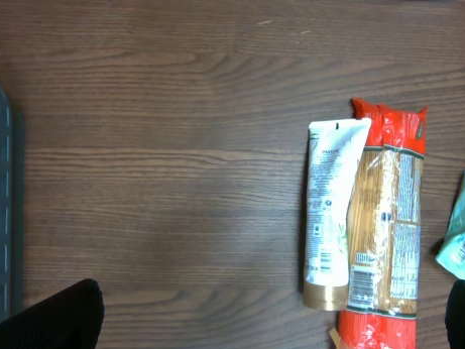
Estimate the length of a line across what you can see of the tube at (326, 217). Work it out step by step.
True size ≈ 20.8 cm
Opposite edges: (315, 307), (340, 120)
Size in pixels = √((340 − 315)² + (307 − 120)²) = 189 px
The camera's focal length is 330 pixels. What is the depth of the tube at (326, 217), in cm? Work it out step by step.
Distance from the camera = focal length × true size ÷ size in pixels = 330 × 20.8 ÷ 189 = 36.3 cm
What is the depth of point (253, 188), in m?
0.390
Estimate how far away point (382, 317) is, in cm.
34.7
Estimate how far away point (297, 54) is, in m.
0.415
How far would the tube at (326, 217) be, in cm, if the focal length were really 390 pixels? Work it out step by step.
Distance from the camera = focal length × true size ÷ size in pixels = 390 × 20.8 ÷ 189 = 42.9 cm
